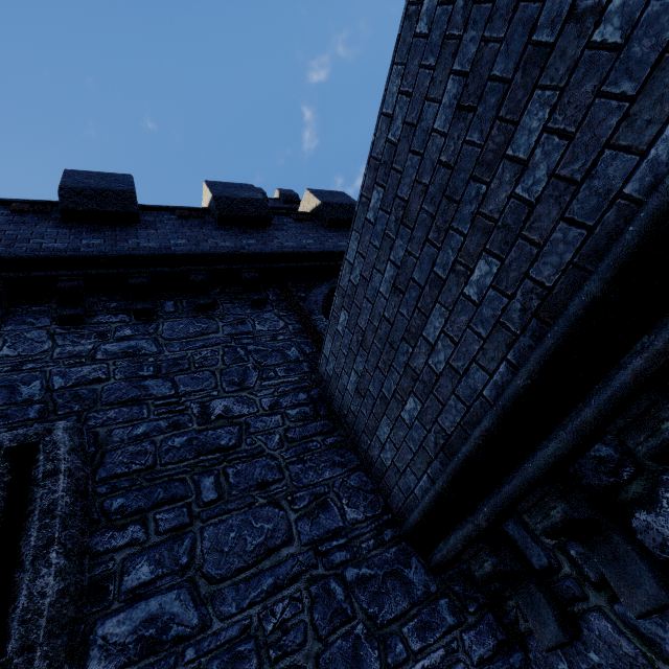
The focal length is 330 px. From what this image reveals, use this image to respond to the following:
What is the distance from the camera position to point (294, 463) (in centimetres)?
419

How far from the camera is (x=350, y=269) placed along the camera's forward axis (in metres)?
4.00

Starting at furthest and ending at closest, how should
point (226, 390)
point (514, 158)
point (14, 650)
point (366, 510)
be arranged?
point (226, 390)
point (366, 510)
point (14, 650)
point (514, 158)

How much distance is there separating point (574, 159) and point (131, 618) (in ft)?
15.1

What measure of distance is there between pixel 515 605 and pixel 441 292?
3.06 metres

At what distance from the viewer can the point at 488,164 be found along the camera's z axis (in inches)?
90.2

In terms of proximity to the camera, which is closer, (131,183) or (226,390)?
(226,390)

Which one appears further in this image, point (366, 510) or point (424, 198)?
point (366, 510)

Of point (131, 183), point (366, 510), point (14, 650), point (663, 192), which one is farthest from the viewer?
point (131, 183)

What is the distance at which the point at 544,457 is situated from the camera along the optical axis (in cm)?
229

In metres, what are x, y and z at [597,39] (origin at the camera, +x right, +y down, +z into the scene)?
(1.33, -1.49, 1.69)

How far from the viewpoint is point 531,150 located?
2035 mm

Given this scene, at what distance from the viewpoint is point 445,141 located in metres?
2.57

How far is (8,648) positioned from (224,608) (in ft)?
4.84

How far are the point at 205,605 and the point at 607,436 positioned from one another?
354cm

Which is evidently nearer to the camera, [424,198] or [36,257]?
[424,198]

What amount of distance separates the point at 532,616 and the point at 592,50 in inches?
159

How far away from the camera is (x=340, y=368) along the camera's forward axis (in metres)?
4.56

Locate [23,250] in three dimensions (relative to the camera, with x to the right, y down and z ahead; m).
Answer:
(-5.30, -1.43, 5.70)

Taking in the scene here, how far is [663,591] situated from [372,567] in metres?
2.32

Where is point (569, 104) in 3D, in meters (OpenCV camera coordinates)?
(1.29, -1.26, 1.83)

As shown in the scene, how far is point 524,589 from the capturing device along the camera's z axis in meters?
2.92

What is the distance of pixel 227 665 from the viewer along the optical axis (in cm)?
270
